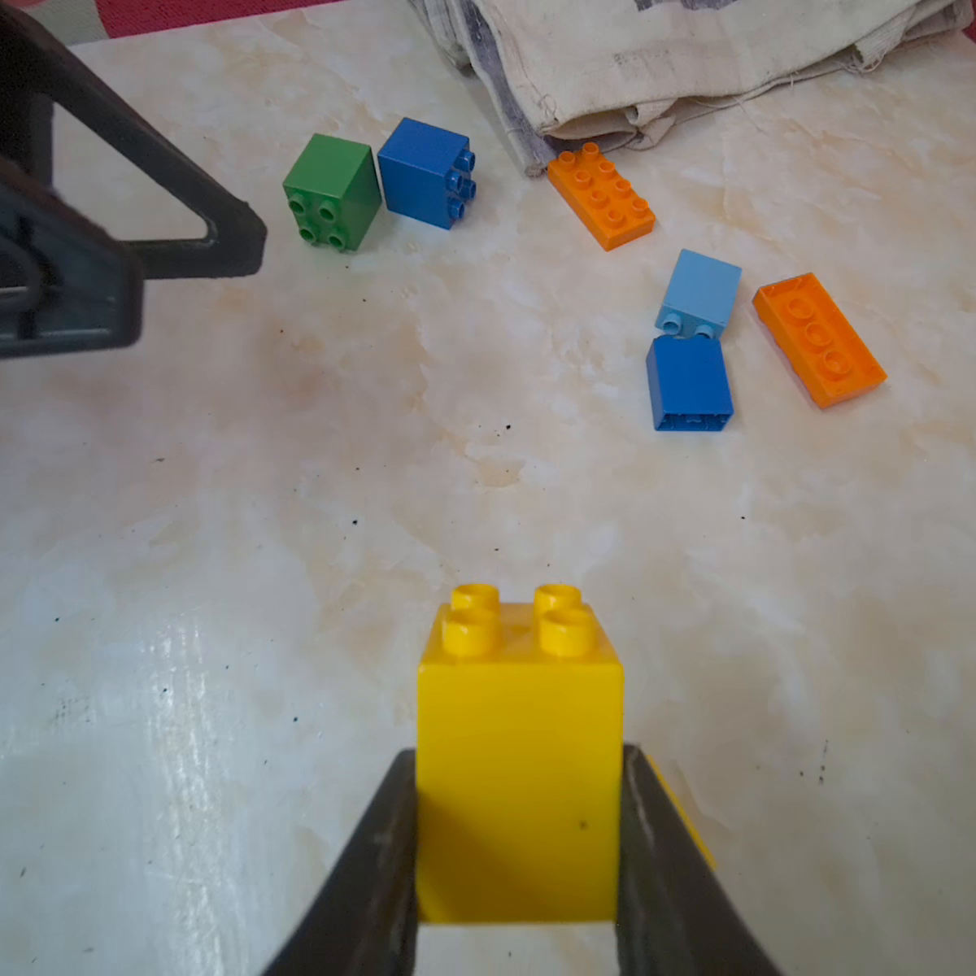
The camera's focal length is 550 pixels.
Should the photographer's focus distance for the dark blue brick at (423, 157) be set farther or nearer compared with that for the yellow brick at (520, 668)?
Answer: farther
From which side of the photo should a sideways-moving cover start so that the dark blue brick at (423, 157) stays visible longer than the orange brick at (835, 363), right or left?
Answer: right
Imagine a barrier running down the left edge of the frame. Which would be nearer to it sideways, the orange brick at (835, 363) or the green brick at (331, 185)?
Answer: the green brick
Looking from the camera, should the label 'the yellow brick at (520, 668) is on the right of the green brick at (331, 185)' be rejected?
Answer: no
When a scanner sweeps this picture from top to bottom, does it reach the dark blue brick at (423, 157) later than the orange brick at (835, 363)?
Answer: no
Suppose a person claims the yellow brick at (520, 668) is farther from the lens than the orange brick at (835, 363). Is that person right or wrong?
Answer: wrong
